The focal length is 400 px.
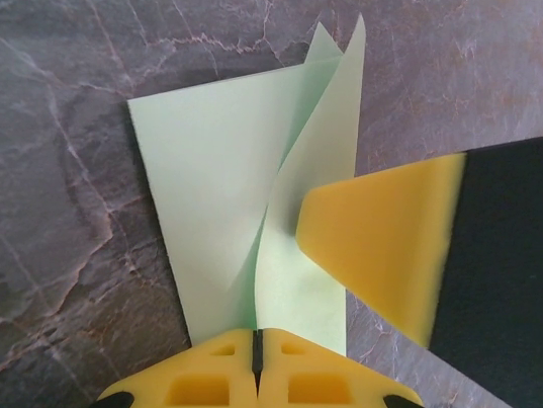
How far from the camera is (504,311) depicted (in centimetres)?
6.9

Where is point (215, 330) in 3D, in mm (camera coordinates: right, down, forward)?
(-13, 29, 89)

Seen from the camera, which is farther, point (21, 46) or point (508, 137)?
point (508, 137)

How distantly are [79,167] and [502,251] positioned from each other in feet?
0.240

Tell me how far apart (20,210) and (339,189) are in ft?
0.203

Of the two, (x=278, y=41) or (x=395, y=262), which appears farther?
(x=278, y=41)

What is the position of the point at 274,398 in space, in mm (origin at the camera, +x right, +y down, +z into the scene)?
(0, 30, 62)

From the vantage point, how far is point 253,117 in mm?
93

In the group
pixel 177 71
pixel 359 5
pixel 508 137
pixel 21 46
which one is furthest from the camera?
pixel 508 137

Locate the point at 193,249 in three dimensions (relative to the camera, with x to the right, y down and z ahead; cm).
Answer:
(-1.6, 1.0, 8.3)

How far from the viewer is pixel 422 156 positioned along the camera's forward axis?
0.174 meters

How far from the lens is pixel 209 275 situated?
8.7 centimetres

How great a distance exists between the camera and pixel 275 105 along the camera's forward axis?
9.8 cm

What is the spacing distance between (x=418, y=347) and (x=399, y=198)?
13.1cm

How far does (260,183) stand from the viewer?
9.5 centimetres

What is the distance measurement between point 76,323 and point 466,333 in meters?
0.068

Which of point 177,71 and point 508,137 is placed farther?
point 508,137

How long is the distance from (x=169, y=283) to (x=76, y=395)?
0.99 inches

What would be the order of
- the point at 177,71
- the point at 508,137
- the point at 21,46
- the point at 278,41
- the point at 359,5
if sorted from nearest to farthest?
the point at 21,46, the point at 177,71, the point at 278,41, the point at 359,5, the point at 508,137

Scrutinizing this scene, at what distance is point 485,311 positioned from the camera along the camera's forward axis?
0.229 ft

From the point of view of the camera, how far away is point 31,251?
6.1cm

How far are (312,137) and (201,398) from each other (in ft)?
0.228

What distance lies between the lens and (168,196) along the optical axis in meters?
0.078
